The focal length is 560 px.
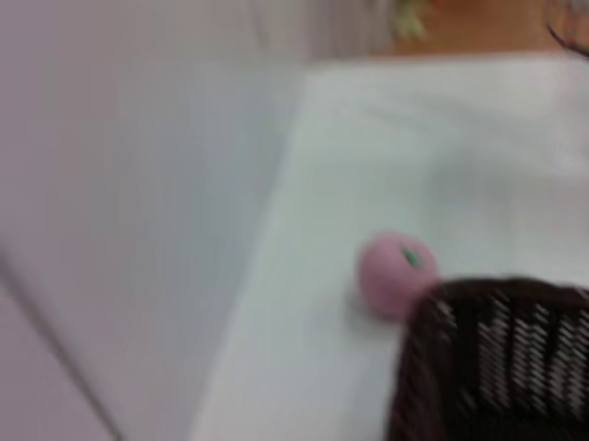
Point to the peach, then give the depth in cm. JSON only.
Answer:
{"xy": [396, 273], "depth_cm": 46.7}

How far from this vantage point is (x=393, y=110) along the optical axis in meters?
0.77

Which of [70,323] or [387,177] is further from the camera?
[387,177]

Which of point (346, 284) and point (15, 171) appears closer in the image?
point (15, 171)

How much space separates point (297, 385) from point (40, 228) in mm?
257

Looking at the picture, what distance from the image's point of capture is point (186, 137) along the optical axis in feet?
1.43

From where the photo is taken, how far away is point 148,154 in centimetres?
37.9

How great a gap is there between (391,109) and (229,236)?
1.189ft

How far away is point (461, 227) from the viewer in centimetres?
58.3

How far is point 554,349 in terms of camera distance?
398 mm

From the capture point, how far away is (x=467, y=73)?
82.4 cm

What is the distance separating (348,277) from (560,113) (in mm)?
394

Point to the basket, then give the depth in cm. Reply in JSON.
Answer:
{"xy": [497, 358], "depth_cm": 41.1}

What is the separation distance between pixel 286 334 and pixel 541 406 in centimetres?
20.8

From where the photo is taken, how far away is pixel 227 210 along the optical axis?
0.52 m

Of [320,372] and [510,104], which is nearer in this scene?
[320,372]

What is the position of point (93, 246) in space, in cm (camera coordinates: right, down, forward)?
(-11.0, 1.3, 31.8)

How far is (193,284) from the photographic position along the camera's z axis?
1.459ft

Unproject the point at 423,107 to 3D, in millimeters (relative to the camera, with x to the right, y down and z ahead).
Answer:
(185, -159, 770)
